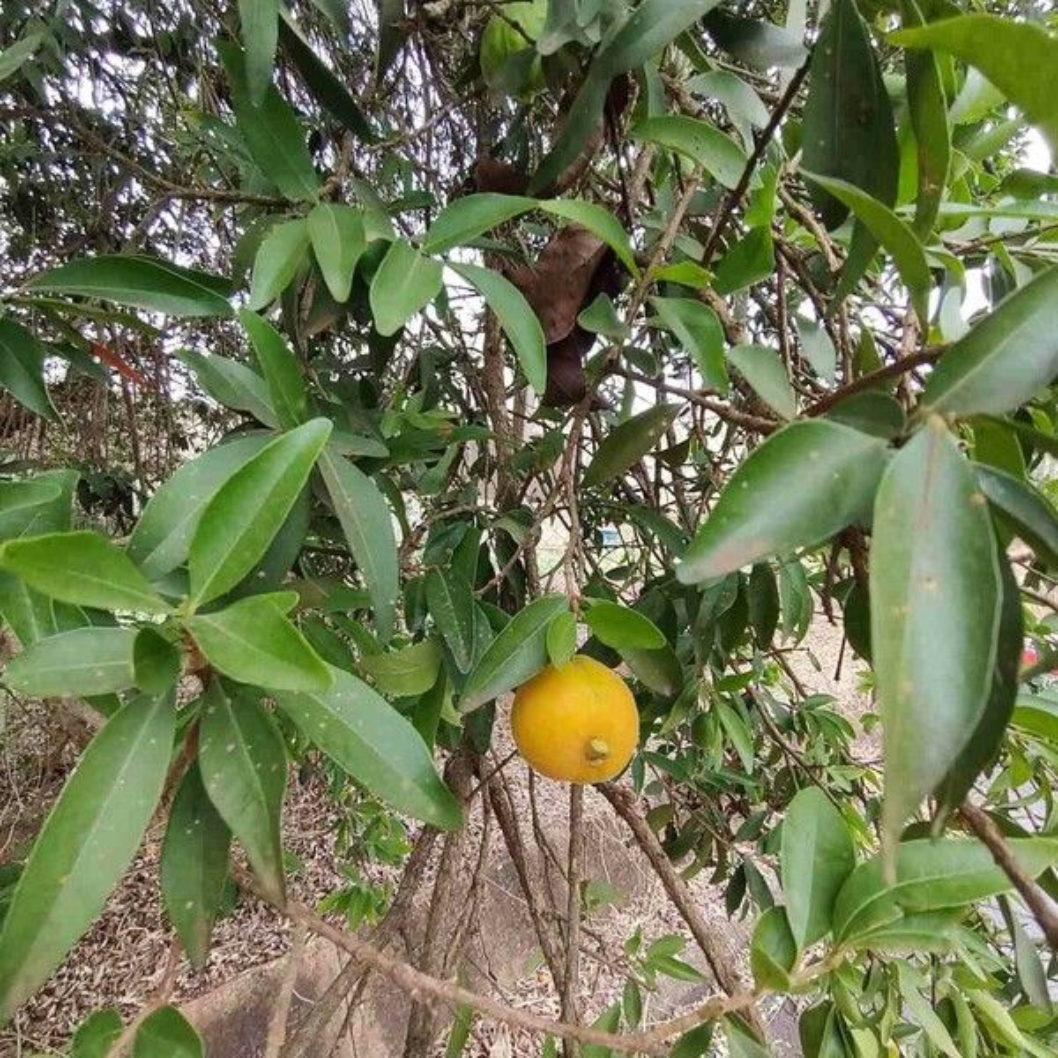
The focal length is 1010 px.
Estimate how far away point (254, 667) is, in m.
0.29
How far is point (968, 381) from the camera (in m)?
0.26
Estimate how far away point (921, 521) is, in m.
0.24
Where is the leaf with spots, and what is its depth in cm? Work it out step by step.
Pixel: (931, 616)
Opposite edges: (889, 845), (938, 418)
Size in the image = √((938 − 889)² + (845 − 418)²) = 430 px
Physical size ≈ 10.0 cm
Distance from the camera = focal length × physical size / size in the image = 1010 × 10.0 / 430 = 23.5 cm
